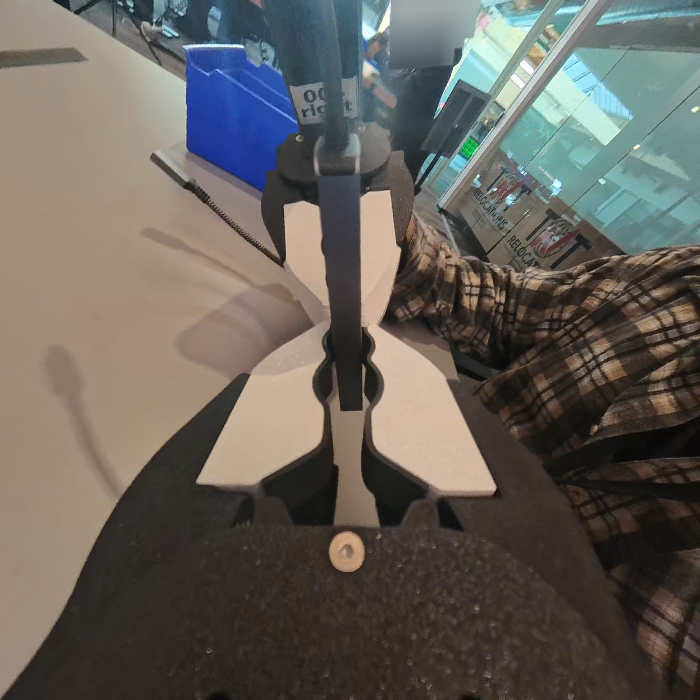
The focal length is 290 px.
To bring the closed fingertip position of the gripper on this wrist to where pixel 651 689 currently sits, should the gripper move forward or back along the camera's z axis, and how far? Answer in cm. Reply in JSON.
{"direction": "back", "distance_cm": 10.3}

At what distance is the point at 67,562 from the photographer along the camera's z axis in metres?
0.130

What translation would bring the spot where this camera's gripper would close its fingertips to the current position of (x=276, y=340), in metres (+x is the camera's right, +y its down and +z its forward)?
(-0.066, 0.001, 0.123)

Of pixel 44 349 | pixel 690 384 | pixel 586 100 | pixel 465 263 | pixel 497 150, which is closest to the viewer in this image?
pixel 44 349

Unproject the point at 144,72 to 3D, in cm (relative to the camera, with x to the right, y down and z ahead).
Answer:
(-32.6, -44.1, 46.7)

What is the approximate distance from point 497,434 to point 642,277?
361mm

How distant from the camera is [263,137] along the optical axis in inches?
14.32

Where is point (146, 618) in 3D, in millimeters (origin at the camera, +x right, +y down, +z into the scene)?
(-29, 38, 42)

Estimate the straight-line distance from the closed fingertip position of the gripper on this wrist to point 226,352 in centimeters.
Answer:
13.3

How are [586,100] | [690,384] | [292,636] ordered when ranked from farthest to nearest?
[586,100], [690,384], [292,636]

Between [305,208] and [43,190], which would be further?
[43,190]

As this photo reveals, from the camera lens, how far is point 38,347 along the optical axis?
0.173 m

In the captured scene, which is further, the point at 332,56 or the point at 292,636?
the point at 332,56

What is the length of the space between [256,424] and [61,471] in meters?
0.144

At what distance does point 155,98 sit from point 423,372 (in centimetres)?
59.6

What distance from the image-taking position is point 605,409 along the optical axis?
0.273m

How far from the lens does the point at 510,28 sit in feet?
12.814

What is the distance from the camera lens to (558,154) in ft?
9.929

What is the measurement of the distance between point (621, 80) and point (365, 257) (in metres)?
4.327

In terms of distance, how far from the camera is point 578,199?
2.700 m

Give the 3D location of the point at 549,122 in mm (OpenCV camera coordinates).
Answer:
(2149, -2443, 3156)

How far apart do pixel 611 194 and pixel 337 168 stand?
141.72 inches

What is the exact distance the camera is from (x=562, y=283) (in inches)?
14.20

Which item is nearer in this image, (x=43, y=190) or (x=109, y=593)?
(x=109, y=593)

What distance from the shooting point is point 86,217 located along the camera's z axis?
246mm

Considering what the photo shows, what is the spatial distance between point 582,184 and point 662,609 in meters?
3.660

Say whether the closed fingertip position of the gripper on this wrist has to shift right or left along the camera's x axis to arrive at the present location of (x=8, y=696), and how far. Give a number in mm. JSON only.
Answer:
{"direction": "left", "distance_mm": 44}
